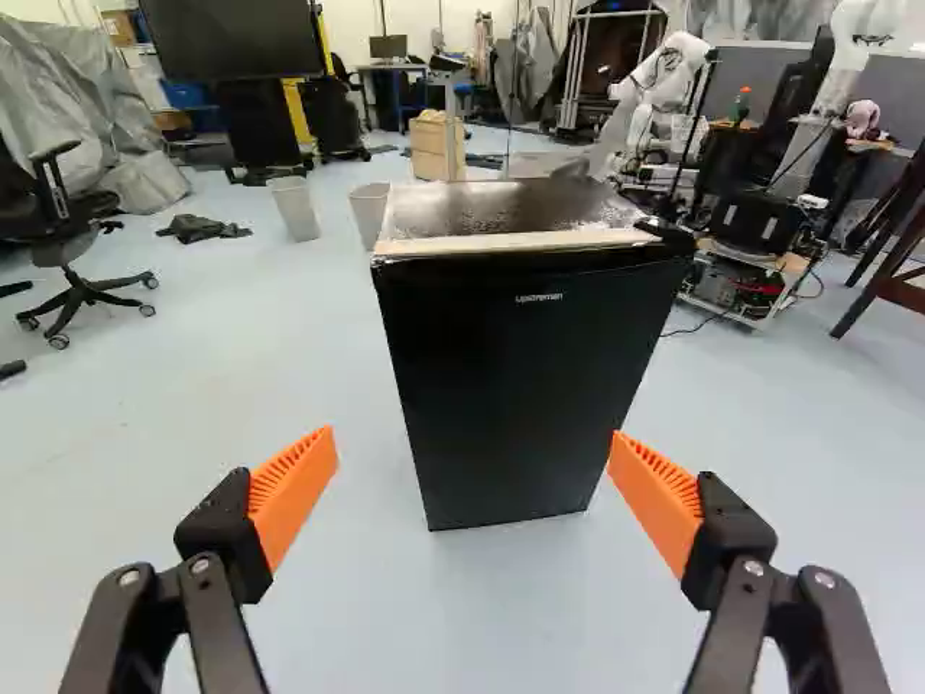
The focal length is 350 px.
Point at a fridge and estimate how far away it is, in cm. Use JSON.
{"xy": [525, 292], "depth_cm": 50.7}
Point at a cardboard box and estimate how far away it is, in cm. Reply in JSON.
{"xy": [117, 20], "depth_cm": 287.7}
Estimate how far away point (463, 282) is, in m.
0.487
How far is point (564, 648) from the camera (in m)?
0.765
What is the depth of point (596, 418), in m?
0.724
